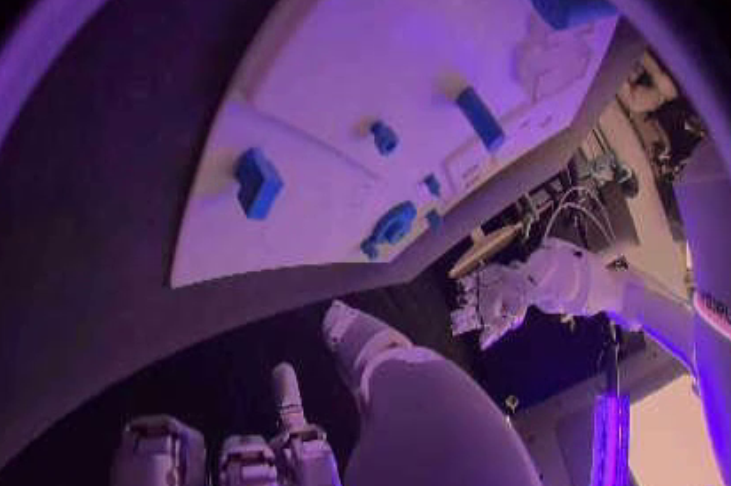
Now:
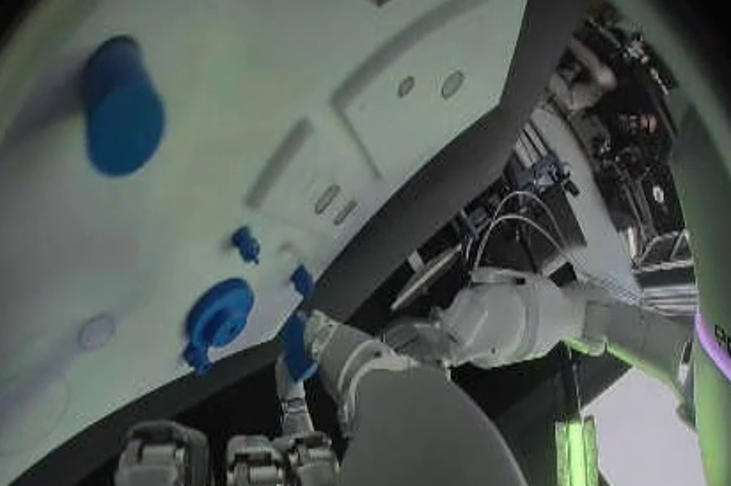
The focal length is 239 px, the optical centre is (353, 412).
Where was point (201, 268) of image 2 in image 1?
[406, 188]
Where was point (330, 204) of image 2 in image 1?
[470, 173]
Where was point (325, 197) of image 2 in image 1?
[470, 169]
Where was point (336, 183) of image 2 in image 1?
[477, 164]
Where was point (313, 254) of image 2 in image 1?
[442, 203]
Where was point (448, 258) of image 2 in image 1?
[506, 234]
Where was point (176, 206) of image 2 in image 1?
[427, 150]
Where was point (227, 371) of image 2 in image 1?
[351, 282]
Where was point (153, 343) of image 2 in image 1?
[359, 224]
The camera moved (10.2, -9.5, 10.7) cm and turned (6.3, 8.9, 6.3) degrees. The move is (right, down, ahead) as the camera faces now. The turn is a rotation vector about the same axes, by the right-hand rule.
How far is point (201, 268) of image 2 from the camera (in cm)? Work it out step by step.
In image 1: (406, 188)
Lens distortion: too large to triangulate
Depth ≈ 12.8 cm
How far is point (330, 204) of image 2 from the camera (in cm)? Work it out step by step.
In image 1: (470, 173)
Lens distortion: too large to triangulate
Depth ≈ 16.4 cm
